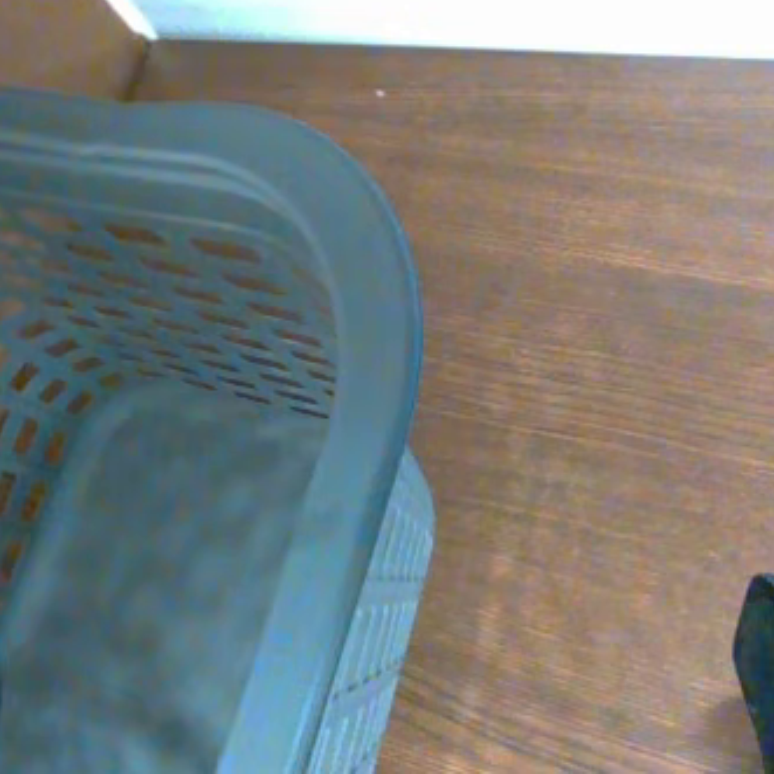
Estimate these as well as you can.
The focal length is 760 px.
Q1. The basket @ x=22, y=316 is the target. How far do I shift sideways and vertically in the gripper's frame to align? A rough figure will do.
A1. 7 inches left, 3 inches down

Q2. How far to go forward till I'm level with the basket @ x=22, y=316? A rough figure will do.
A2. 11 inches

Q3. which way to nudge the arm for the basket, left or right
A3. Left

